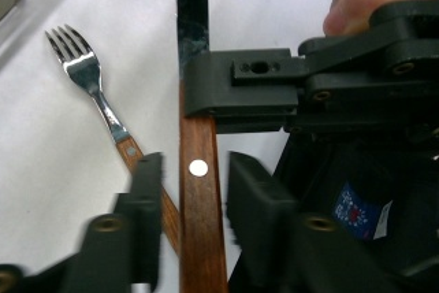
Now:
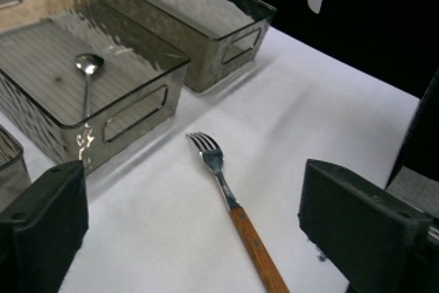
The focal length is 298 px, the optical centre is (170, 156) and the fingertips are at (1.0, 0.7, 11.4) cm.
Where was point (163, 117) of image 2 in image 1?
[2, 8]
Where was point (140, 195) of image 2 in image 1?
out of view
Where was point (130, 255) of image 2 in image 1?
out of view
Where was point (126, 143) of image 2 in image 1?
out of view
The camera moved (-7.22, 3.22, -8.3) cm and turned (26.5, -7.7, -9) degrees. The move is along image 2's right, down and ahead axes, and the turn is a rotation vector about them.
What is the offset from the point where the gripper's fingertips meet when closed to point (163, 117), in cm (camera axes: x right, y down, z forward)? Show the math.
In image 1: (2, 8)
Lens distortion: small
With the camera's turn undone = (2, 8) rotated by (-26.5, 7.7, 9) degrees = (78, 143)
Shift in x = 78 - 163 = -85 px
Pixels from centre = 78 - 170 = -92 px
Depth = (focal length × move right - pixels from centre × move ahead) / shift = (298 × (-7.22) - (-92) × (-8.3)) / (-85) = (-2151.56 - 763.6) / (-85) = -2915.16 / (-85) = 34.3 cm
Right of the camera = (x - centre x) × depth / focal length = (163 - 170) × 34.3 / 298 = -0.8 cm
Down from the camera = (y - centre y) × depth / focal length = (117 - 156) × 34.3 / 298 = -4.5 cm
From the fingertips = (right, down, depth) - fingertips = (-0.8, -4.5, 34.3) - (1.0, 0.7, 11.4) = (-1.8, -5.2, 22.9) cm
Is that point where the fingertips would close? no
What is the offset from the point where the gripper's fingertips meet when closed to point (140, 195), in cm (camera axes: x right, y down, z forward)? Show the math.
In image 1: out of view, so can't triangulate
Estimated depth ≈ 28.1 cm
Right of the camera = (x - centre x) × depth / focal length = (140 - 170) × 28.1 / 298 = -2.8 cm
Down from the camera = (y - centre y) × depth / focal length = (195 - 156) × 28.1 / 298 = 3.7 cm
From the fingertips = (right, down, depth) - fingertips = (-2.8, 3.7, 28.1) - (1.0, 0.7, 11.4) = (-3.8, 3.0, 16.7) cm
Is that point where the fingertips would close? no
